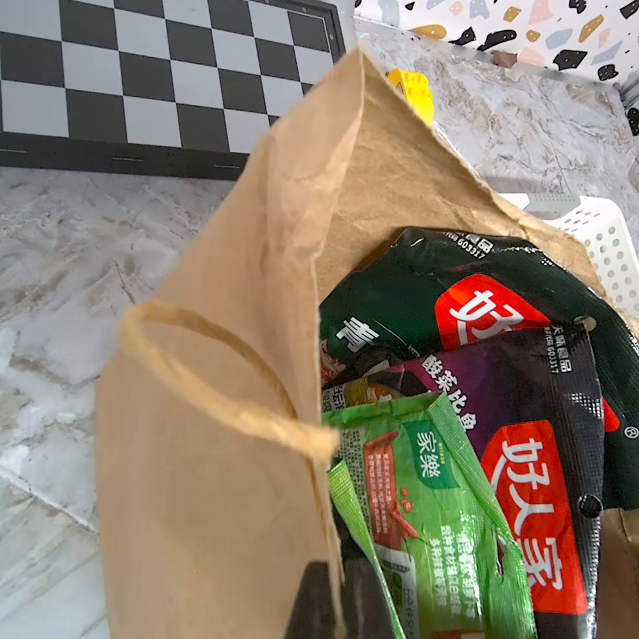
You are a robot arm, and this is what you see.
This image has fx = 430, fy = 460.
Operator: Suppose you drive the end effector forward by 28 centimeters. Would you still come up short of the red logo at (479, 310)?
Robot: No
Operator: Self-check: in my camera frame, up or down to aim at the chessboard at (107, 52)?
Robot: The gripper should go up.
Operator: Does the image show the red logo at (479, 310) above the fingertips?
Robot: Yes.
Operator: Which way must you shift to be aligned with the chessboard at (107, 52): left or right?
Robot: Left, as far as I can tell.
